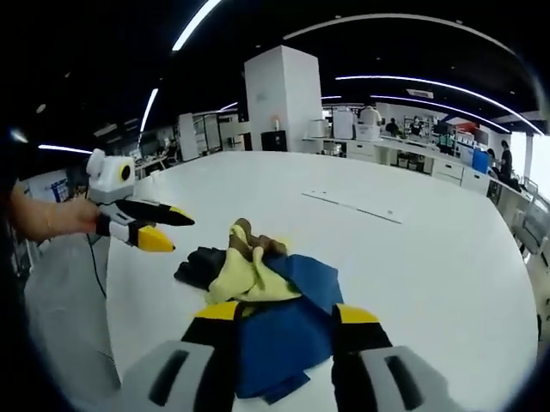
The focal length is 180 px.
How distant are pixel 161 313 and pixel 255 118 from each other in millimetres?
3321

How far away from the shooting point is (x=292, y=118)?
2.531m

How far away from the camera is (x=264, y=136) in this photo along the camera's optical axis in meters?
2.634

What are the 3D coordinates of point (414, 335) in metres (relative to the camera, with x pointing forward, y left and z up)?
(0.140, -0.156, -0.136)

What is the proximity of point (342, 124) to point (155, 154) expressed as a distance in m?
5.589

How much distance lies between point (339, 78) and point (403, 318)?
5.710 metres

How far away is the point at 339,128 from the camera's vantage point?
2152 mm

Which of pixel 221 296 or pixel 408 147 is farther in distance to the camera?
pixel 408 147

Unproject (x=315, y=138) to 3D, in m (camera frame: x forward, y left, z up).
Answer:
(2.450, -0.478, 1.208)

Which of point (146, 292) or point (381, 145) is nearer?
point (146, 292)

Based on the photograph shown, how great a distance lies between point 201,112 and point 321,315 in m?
7.170

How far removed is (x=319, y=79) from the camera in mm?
2641

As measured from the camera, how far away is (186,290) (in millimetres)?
235

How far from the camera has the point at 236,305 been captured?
9.9 cm

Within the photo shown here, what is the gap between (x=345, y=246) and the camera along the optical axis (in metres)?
0.307

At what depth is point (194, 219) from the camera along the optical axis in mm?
444

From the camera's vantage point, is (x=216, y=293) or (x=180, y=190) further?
(x=180, y=190)

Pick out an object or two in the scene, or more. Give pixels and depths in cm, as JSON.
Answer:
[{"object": "garment", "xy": [244, 270], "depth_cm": 17.9}]
